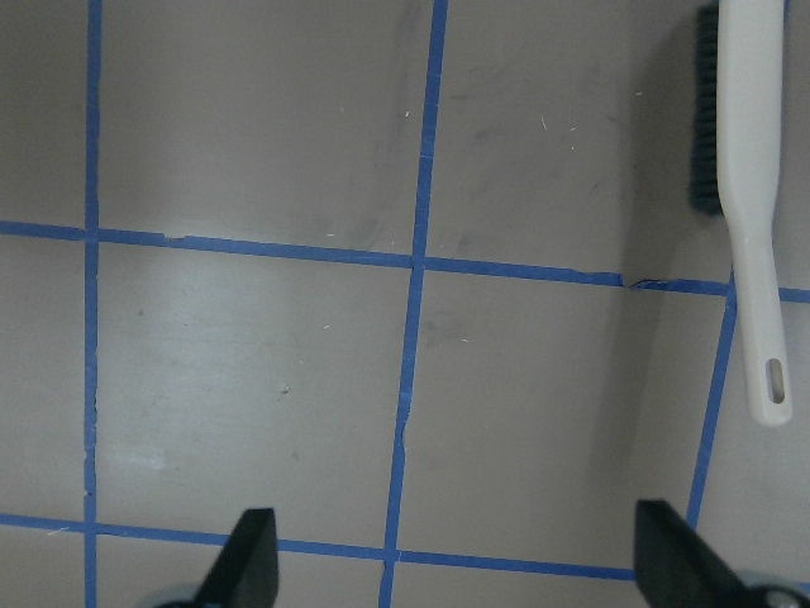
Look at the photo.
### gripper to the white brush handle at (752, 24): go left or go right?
Right.

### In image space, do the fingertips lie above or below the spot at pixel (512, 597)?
Above.

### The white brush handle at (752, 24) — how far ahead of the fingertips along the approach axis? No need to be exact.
Around 22 centimeters.

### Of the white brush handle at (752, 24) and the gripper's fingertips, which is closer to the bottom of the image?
The gripper's fingertips.

